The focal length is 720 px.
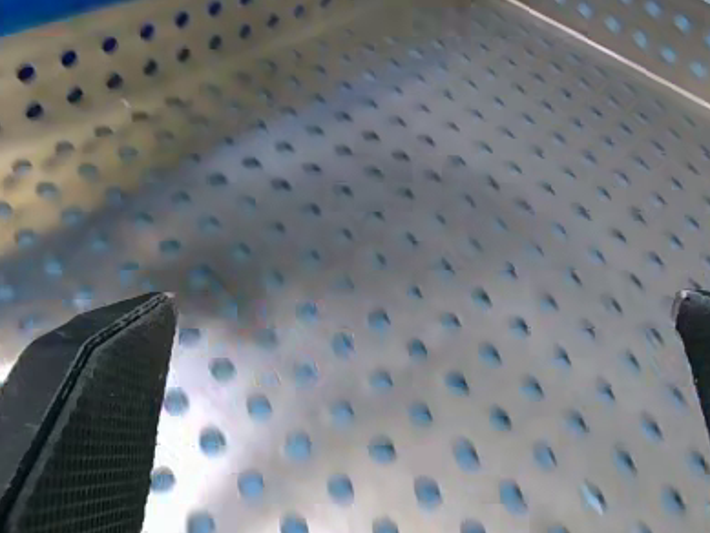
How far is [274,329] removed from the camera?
207 millimetres

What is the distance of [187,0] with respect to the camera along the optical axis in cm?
25.5

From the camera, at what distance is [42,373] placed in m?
0.073

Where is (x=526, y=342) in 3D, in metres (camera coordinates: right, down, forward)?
(0.051, 0.023, 0.215)

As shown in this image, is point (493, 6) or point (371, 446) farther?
point (493, 6)

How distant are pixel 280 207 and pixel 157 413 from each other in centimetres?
15.1

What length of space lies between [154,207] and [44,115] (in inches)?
2.06

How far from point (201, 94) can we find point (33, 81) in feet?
0.209

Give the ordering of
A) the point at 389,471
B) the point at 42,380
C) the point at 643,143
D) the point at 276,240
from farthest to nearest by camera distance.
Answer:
the point at 643,143 > the point at 276,240 > the point at 389,471 > the point at 42,380

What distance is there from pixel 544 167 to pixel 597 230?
0.035 meters

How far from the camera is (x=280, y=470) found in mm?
179

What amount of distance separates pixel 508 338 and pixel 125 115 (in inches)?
6.17

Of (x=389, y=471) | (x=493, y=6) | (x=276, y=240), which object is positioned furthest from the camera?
(x=493, y=6)

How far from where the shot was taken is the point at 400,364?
0.204 m

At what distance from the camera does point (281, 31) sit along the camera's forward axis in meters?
0.302

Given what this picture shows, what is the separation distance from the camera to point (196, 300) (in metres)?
0.210

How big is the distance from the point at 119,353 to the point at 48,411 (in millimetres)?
14

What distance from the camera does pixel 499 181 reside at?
262 mm

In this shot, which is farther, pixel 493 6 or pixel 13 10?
pixel 493 6

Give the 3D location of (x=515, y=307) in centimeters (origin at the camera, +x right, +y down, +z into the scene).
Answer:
(5.0, 1.3, 22.4)

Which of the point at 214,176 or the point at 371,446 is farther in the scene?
the point at 214,176

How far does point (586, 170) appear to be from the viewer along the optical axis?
272 millimetres

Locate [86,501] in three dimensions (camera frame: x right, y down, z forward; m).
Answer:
(-0.027, 0.023, 0.071)
